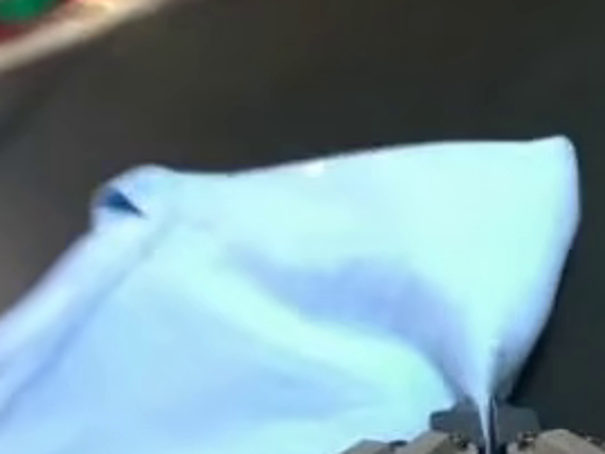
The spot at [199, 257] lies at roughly thirty-two centimetres from the camera.
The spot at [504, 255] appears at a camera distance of twenty-five centimetres.
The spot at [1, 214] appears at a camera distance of sixty centimetres.
